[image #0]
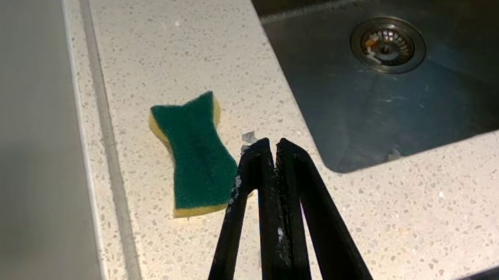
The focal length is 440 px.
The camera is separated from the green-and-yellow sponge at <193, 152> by 37.2 cm.
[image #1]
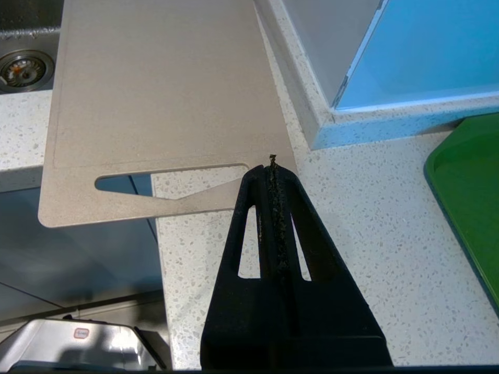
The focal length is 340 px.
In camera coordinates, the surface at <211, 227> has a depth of 29.6 cm.
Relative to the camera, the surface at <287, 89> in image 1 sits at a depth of 37.0 cm.
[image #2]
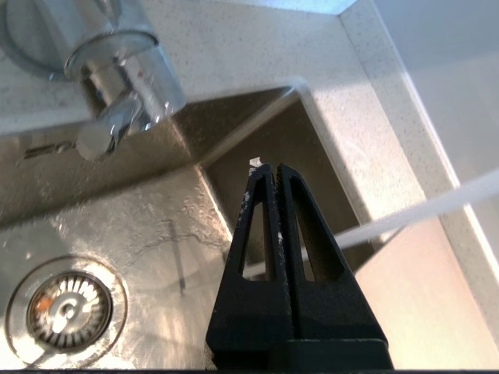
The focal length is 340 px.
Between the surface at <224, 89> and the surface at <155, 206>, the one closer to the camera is the surface at <224, 89>.
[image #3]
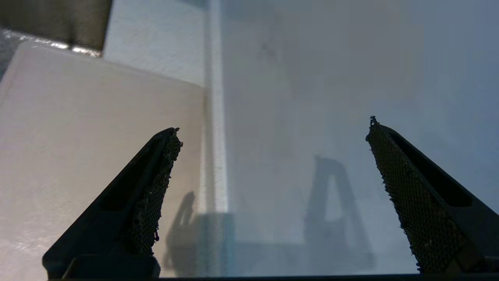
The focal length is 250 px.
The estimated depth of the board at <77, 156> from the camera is 28.9 cm.
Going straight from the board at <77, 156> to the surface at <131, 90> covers 10.8 cm.
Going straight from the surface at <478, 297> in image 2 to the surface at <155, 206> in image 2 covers 50.4 cm.
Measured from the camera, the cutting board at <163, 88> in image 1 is 35.4 cm away.
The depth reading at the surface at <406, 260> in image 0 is 31.9 cm.
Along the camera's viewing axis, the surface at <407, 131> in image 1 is 35.4 cm out.
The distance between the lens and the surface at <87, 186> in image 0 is 32.0 cm.
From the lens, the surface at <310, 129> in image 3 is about 28.0 cm away.
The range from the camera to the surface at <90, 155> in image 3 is 29.5 cm.
